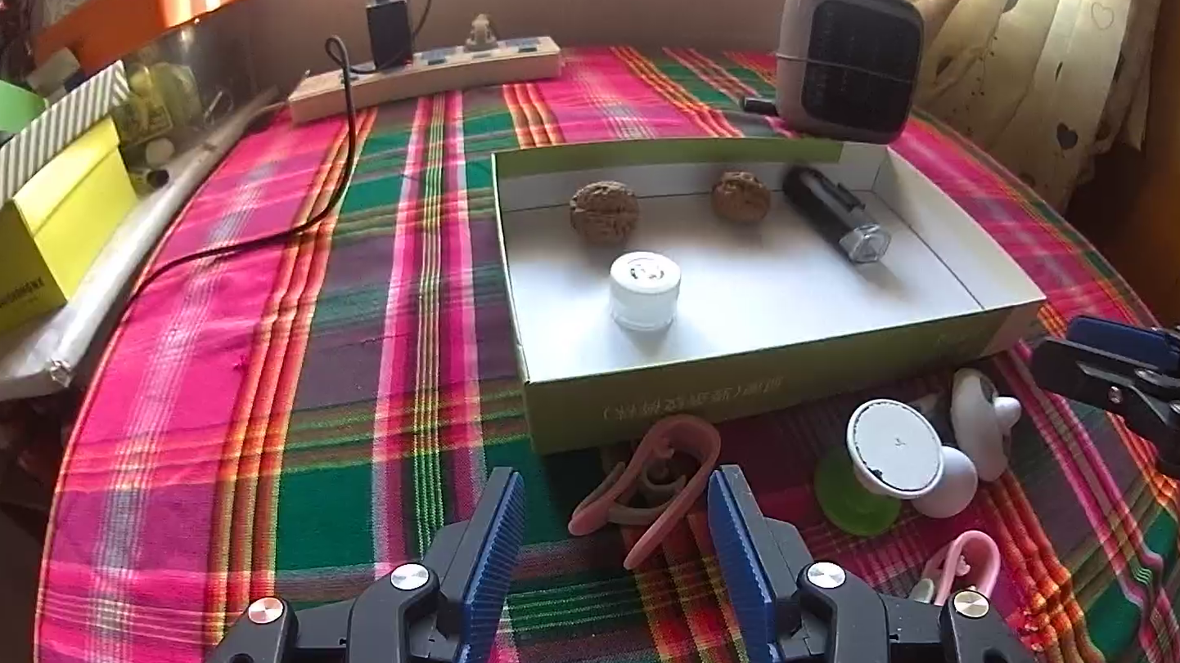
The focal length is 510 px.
Grasp planning: width of the white bottle cap at x=644, y=279?
2.5 cm

Not the length, the width: how wide is the walnut at x=603, y=209?
3.0 cm

What's the range from the camera to the box at x=776, y=324?
20.0 cm

